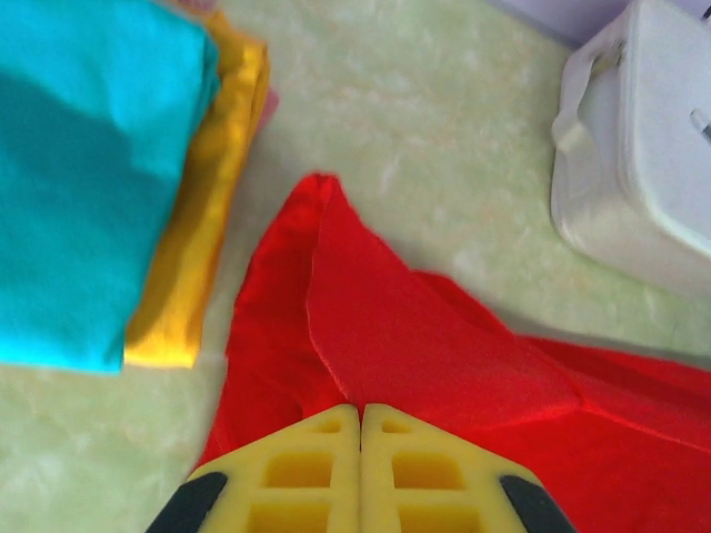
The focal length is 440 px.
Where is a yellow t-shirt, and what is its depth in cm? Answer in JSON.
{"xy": [211, 190], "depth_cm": 25.6}
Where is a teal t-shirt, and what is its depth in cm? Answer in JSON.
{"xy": [78, 167], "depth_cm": 20.8}
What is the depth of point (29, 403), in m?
0.25
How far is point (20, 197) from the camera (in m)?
0.20
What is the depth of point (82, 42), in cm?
20.6
